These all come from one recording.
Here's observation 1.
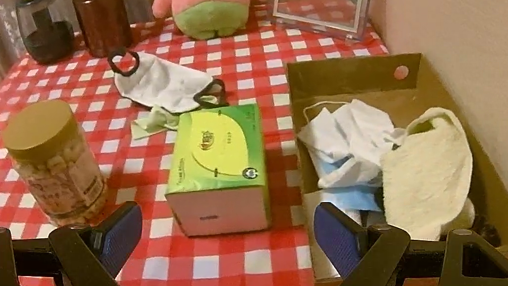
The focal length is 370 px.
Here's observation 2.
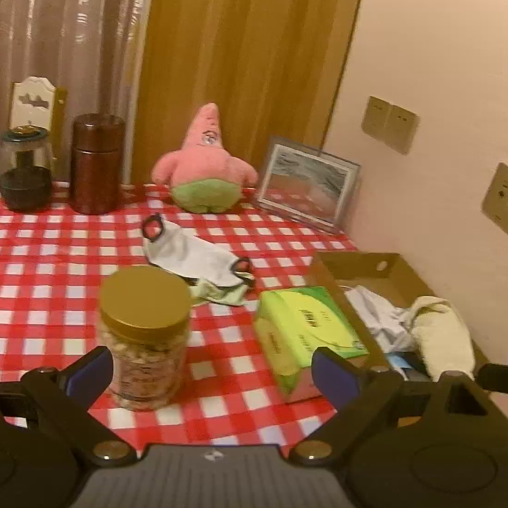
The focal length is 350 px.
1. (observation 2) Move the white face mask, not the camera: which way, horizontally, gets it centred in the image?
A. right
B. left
A. right
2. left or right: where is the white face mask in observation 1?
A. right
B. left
B. left
